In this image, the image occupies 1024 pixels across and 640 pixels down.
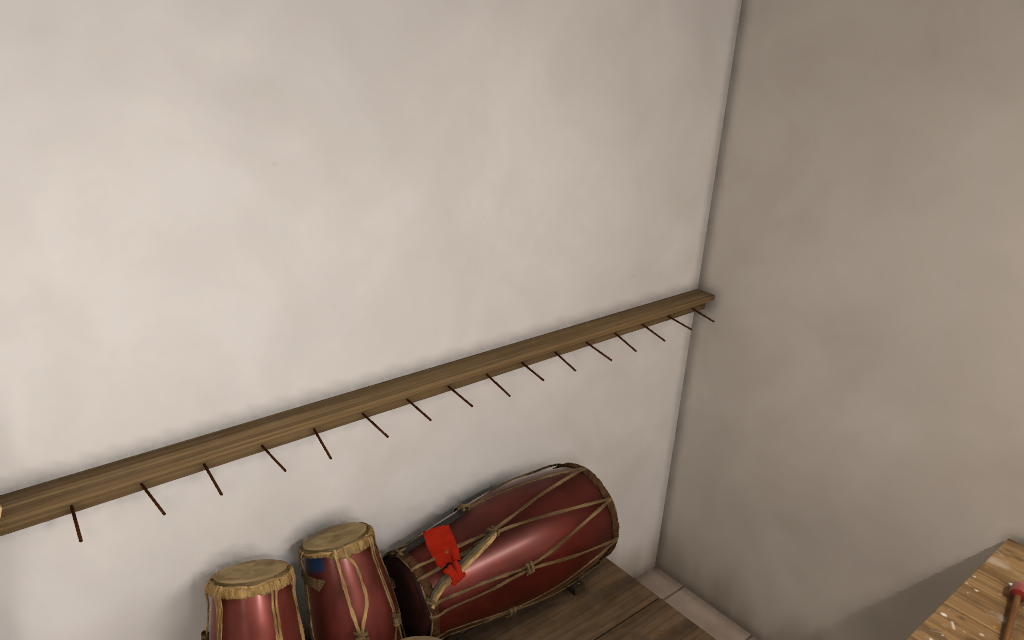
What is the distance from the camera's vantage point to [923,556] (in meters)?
2.167

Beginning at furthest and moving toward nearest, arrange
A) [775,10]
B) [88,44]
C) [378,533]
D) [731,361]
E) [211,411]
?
[731,361]
[775,10]
[378,533]
[211,411]
[88,44]

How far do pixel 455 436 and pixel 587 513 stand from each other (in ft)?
1.329

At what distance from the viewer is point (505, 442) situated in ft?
7.245

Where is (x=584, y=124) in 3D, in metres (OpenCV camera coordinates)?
(0.185, -0.498, 1.998)

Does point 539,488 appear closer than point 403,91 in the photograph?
No

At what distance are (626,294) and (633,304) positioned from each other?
2.17 inches

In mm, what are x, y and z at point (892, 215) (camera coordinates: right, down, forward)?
(988, -271, 2036)

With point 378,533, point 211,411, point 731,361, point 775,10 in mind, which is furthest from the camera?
point 731,361

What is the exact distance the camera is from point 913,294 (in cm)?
203.7

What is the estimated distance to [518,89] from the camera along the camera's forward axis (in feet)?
5.985

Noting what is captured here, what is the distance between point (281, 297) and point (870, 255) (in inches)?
59.97

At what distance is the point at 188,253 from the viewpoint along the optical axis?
57.23 inches

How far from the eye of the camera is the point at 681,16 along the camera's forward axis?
2097mm

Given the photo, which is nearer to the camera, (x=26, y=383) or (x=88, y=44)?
(x=88, y=44)

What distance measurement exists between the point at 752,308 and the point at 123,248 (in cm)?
177.3

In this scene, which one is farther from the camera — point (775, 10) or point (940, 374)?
point (775, 10)

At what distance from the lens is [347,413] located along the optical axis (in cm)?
172.4

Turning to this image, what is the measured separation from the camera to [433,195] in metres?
1.768

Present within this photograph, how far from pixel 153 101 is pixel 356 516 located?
107.4 cm

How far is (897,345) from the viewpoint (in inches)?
82.61

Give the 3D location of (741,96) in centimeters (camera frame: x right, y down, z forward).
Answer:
(67.4, -65.6, 230.2)

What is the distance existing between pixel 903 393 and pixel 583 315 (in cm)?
88.6
